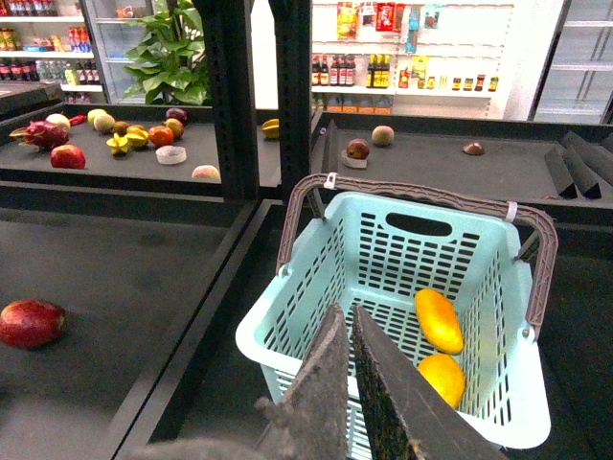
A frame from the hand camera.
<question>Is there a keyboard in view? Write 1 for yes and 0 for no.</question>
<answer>0</answer>
